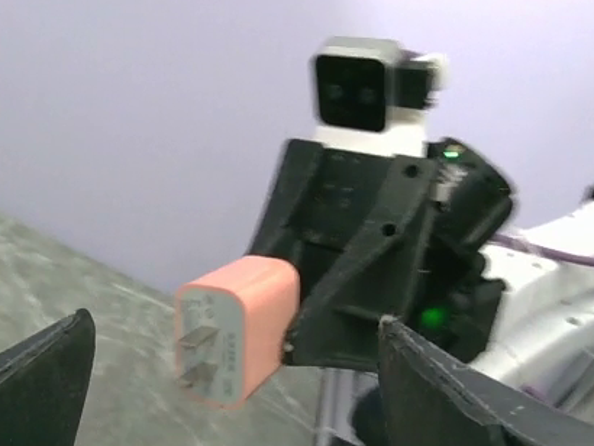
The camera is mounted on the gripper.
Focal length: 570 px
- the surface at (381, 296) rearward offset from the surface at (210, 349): 0.09 metres
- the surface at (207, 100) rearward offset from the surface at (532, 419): 0.65 metres
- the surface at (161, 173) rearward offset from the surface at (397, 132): 0.46 metres
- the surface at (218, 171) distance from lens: 0.76 metres
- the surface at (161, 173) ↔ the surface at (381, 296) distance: 0.56 metres
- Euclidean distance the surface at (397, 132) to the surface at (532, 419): 0.23 metres
